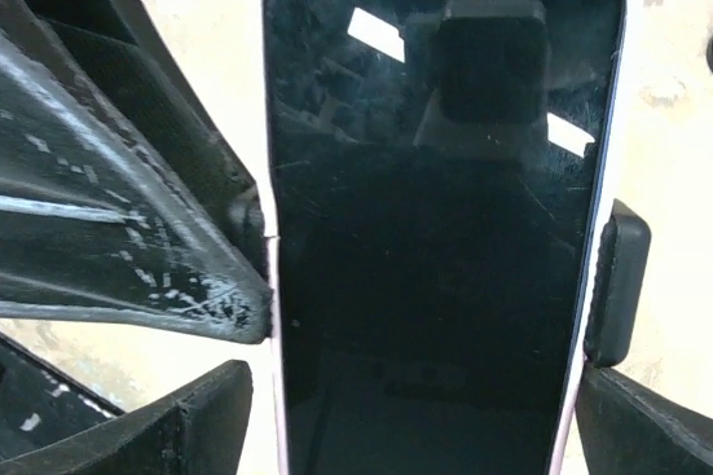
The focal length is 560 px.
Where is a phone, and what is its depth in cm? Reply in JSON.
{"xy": [440, 93], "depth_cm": 11.5}
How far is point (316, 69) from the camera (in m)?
0.12
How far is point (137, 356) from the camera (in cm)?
37.0
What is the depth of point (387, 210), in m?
0.12
